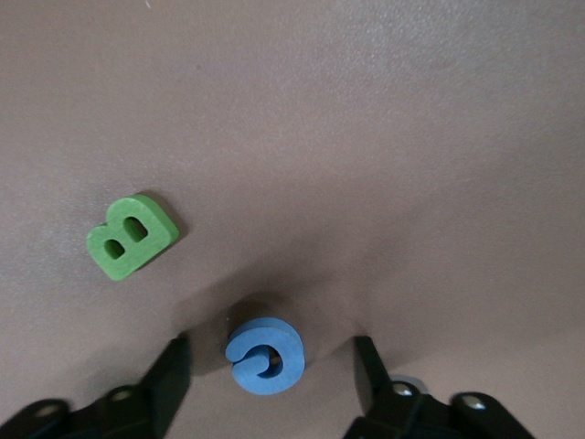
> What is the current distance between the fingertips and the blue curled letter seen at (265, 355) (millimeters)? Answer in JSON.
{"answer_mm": 16}
